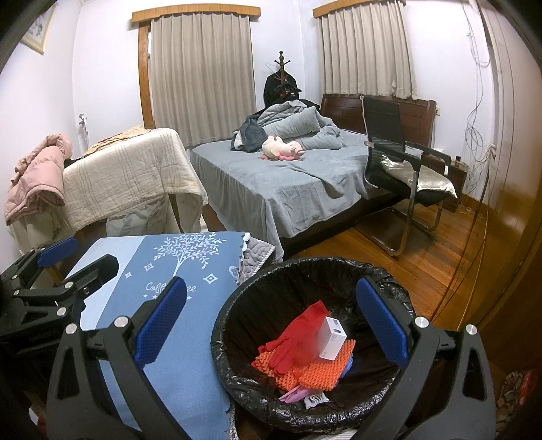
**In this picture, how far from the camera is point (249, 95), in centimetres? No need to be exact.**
That's 262cm.

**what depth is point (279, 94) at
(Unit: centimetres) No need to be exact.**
Depth: 266cm.

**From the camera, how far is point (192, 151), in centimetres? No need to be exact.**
Roughly 214cm.

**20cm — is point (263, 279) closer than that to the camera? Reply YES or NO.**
NO

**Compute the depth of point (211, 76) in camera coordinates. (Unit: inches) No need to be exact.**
Depth: 87in.

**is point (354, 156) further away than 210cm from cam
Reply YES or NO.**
NO

